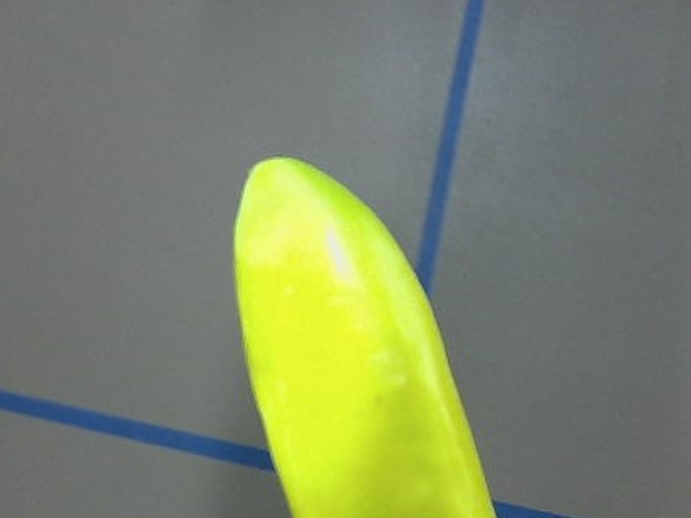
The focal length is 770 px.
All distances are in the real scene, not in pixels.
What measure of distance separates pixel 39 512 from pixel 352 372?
1.137ft

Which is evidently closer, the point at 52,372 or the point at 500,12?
the point at 52,372

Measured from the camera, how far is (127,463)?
1.365 ft

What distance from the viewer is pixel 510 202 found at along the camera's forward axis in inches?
17.12

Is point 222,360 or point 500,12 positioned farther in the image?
point 500,12

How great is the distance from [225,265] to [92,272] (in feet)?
0.256

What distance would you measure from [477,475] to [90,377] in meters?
0.342

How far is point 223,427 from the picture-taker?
0.416 metres

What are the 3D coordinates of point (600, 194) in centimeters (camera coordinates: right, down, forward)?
(14.4, -3.7, 43.1)

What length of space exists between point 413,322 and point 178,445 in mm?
311

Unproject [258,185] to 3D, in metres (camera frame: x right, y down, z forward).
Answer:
(-0.017, -0.014, 0.153)

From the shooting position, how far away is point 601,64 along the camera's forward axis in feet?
1.483

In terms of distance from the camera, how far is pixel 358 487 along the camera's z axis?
12.8cm

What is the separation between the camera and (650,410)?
39.7 centimetres

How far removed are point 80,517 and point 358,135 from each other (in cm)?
26.2

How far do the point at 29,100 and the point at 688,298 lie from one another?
0.405 metres

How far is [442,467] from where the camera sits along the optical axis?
12.8 cm

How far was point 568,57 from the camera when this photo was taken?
1.494ft

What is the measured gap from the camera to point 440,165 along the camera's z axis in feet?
1.460

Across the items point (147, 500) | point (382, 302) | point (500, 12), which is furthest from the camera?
point (500, 12)

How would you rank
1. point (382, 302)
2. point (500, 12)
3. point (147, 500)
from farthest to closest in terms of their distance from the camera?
point (500, 12), point (147, 500), point (382, 302)

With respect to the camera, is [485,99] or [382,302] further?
[485,99]

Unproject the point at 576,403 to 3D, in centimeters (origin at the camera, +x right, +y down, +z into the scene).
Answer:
(12.2, 7.7, 40.2)
